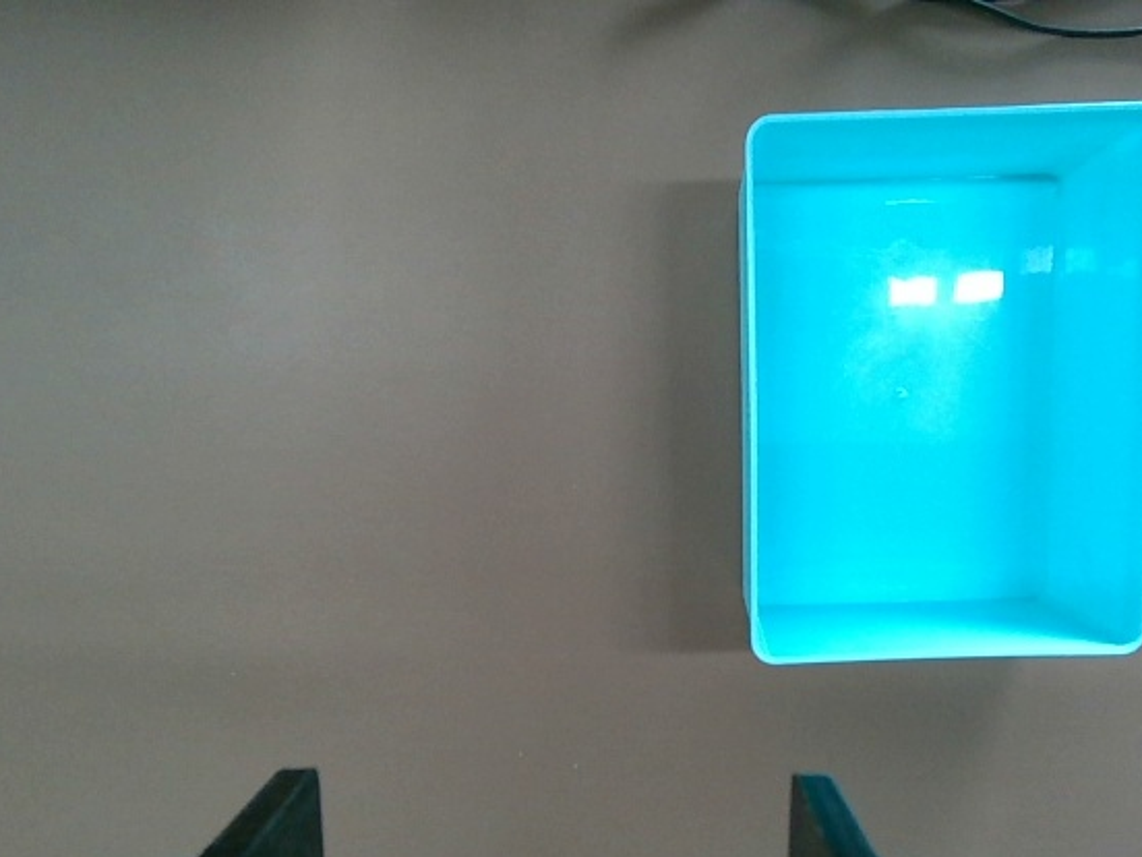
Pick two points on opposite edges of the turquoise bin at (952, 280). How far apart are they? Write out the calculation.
Physical size ≈ 32.1 cm
Edges: (954, 110), (963, 655)
Size in pixels = √((963 - 954)² + (655 - 110)²) = 545 px
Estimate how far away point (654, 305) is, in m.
0.564
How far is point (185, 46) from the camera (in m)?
0.549
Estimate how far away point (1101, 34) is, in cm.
53.4
